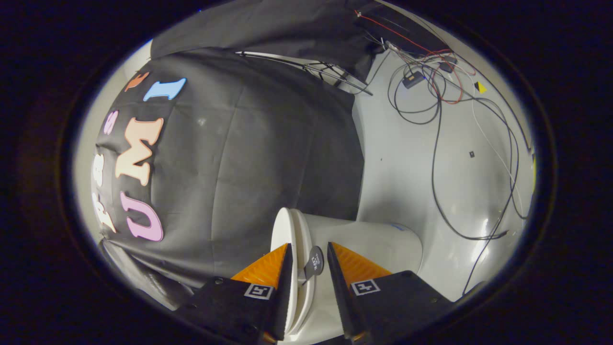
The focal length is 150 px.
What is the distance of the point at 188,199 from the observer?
0.47 m

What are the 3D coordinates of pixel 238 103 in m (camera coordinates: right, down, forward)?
(-0.280, -0.320, 0.484)

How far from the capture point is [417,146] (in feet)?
0.99

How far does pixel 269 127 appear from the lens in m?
0.52

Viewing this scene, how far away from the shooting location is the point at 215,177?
1.621 feet

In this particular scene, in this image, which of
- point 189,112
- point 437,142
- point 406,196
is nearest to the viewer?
point 437,142

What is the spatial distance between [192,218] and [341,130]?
741 mm

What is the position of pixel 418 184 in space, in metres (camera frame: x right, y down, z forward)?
(0.245, 0.021, 0.290)

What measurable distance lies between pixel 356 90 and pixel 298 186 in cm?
59.8

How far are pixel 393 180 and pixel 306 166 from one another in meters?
0.30

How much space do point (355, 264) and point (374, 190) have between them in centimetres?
38.8

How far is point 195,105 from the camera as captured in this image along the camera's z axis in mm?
433

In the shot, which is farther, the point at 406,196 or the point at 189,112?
the point at 189,112

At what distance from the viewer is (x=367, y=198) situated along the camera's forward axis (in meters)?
0.48

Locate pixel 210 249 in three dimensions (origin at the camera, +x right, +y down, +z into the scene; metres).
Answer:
(-0.449, 0.378, 0.499)

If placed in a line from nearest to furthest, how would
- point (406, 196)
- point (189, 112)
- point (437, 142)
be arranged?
1. point (437, 142)
2. point (406, 196)
3. point (189, 112)

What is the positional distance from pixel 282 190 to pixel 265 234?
221 millimetres

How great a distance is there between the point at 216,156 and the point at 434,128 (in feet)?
2.21

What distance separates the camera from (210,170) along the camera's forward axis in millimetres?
488

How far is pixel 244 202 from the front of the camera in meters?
0.52

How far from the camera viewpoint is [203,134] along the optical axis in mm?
465

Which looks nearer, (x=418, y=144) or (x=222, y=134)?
(x=418, y=144)
